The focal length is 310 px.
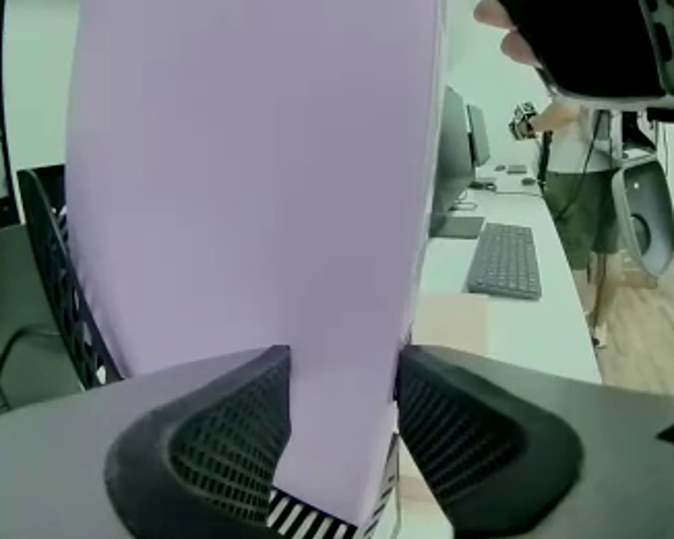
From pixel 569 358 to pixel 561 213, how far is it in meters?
1.041

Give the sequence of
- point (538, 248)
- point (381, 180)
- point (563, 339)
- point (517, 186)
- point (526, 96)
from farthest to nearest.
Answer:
point (526, 96) → point (517, 186) → point (538, 248) → point (563, 339) → point (381, 180)

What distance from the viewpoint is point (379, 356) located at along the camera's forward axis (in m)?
0.114

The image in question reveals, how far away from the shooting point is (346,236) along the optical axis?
0.107 meters

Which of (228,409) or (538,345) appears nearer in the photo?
(228,409)

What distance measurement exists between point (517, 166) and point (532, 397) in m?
2.428

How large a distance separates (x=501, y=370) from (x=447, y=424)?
0.023 metres

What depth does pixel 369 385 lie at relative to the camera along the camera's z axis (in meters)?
0.117

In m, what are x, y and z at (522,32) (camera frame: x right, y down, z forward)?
(0.071, -0.086, 0.084)

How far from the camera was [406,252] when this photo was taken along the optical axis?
0.105 m

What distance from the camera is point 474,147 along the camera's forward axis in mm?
1373

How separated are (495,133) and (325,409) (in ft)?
8.629

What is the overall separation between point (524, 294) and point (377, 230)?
0.513m

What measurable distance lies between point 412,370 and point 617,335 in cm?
186.5

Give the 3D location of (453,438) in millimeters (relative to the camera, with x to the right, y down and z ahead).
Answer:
(33, 51, 88)

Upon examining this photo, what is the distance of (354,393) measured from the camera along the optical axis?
11.9 cm

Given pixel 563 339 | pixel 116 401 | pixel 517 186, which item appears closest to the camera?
pixel 116 401

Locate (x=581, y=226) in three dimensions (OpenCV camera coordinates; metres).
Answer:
(1.008, -0.132, 1.083)

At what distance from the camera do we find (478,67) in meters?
2.016

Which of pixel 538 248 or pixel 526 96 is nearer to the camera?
pixel 538 248

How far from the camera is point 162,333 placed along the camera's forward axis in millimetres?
141

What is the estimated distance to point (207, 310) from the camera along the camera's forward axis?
13.0cm

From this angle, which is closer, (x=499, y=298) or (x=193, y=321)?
(x=193, y=321)
